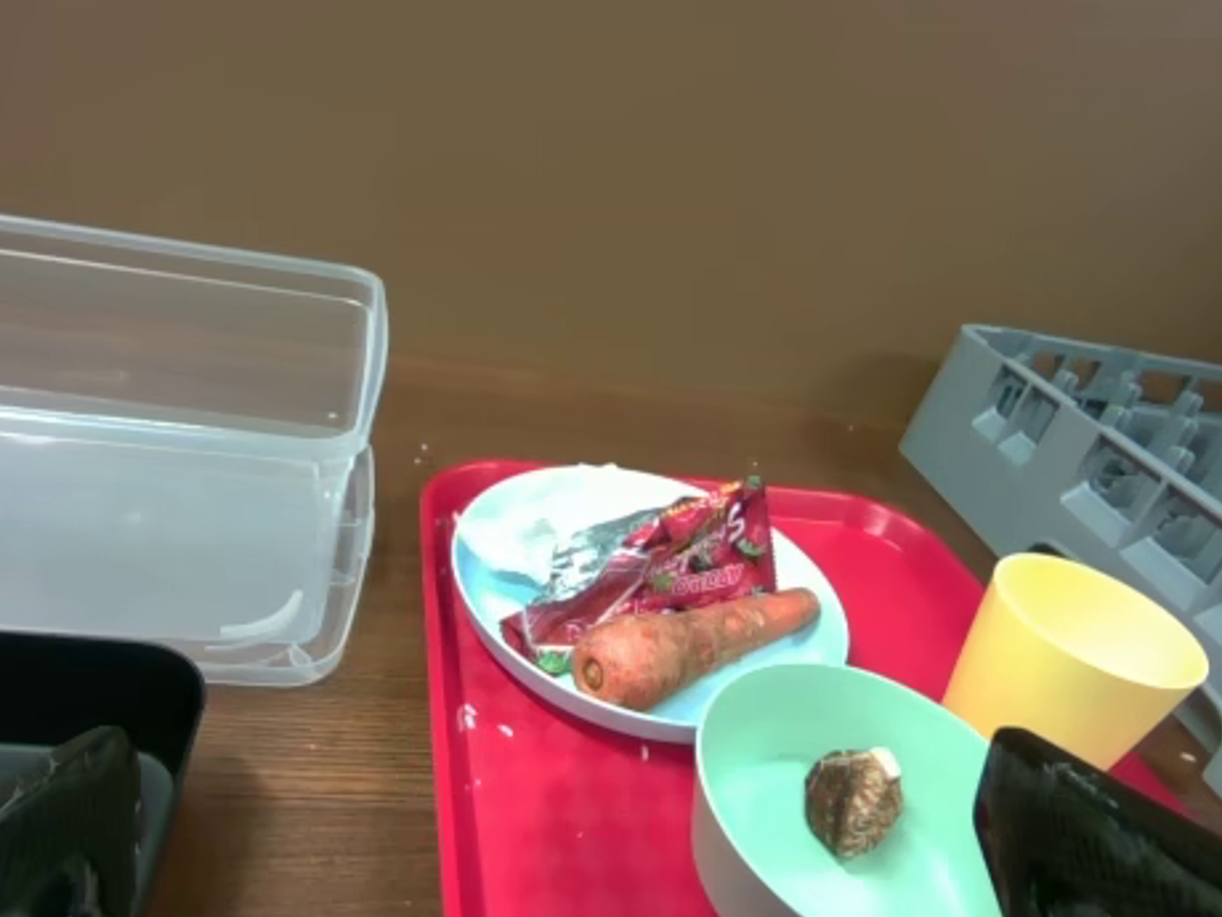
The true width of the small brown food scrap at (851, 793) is 3.2 centimeters.
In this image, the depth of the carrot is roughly 32.2 centimeters.
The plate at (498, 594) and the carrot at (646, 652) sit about 7.1 centimeters from each other.
